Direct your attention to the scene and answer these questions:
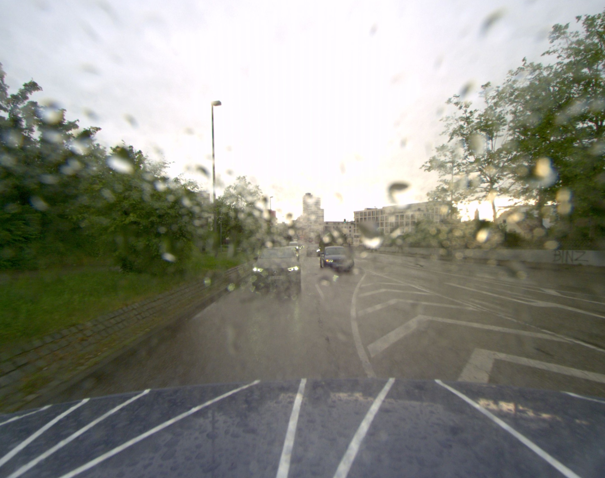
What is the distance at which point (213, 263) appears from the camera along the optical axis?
13139 millimetres

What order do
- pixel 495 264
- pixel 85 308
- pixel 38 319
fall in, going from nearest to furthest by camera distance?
1. pixel 38 319
2. pixel 85 308
3. pixel 495 264

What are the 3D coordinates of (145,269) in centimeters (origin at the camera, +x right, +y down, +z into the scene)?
(-445, 88, 739)

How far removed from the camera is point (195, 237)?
792 centimetres

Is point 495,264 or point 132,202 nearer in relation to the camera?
point 132,202

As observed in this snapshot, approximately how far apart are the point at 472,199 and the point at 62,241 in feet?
103

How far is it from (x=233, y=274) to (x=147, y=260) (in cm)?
549

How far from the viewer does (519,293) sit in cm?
817

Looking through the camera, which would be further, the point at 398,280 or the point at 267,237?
the point at 267,237

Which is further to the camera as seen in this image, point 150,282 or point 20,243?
point 20,243

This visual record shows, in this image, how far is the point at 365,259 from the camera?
1022 inches

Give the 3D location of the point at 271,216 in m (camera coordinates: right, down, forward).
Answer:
(-5.56, -3.94, 47.29)

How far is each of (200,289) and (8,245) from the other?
7.43m

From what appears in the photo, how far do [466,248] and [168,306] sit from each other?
90.3 feet

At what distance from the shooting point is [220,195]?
55.0 meters

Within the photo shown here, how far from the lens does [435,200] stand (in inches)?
1003

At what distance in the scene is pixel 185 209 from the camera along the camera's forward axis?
26.7ft

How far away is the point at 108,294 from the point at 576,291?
1340cm

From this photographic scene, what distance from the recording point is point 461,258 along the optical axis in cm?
2528

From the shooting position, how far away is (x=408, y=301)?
7.39 meters

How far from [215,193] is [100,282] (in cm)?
1104

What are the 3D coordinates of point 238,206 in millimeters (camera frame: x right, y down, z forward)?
(-12841, -6320, 52397)

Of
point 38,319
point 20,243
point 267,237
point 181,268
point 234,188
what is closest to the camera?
point 38,319
